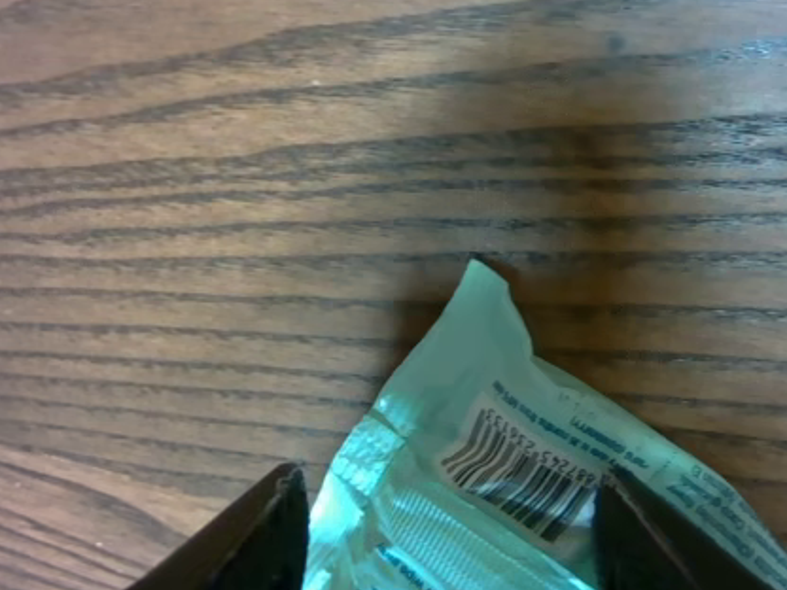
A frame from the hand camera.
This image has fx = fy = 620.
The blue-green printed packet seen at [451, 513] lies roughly 9 mm from the fingertips.
